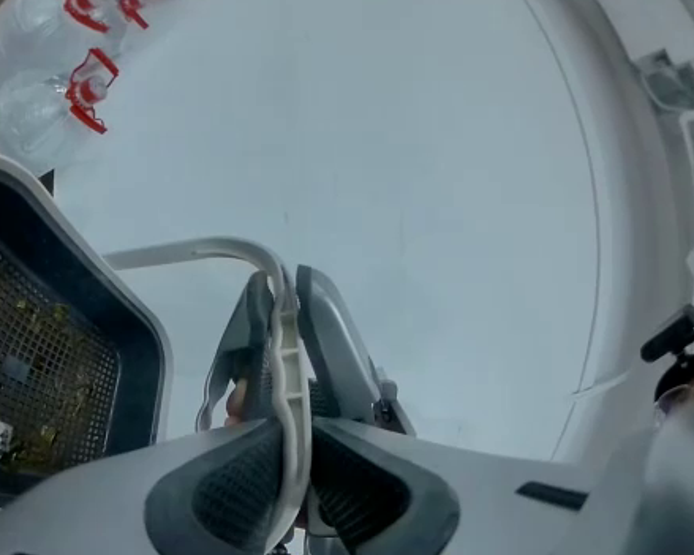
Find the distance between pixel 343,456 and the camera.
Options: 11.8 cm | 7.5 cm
7.5 cm
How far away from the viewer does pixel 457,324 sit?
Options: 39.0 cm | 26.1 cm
39.0 cm
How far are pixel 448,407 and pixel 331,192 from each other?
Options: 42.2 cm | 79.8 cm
42.2 cm
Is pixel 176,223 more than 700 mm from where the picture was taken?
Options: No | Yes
No
